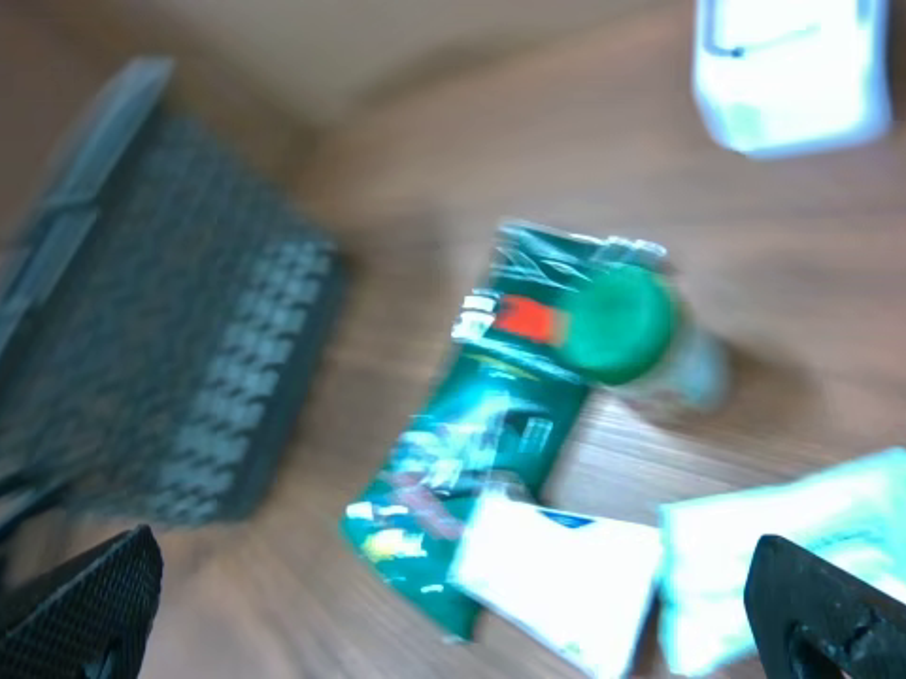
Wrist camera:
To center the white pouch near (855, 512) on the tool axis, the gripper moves 6.8in to the right and 4.1in down.
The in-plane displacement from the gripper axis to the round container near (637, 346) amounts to 3.6in to the right and 2.4in down.
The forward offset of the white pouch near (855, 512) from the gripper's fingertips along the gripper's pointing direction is 5.3in.
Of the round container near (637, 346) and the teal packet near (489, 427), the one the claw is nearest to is the round container.
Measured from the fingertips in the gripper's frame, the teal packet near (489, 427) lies 0.9in to the right, 6.5in down and 11.6in forward.
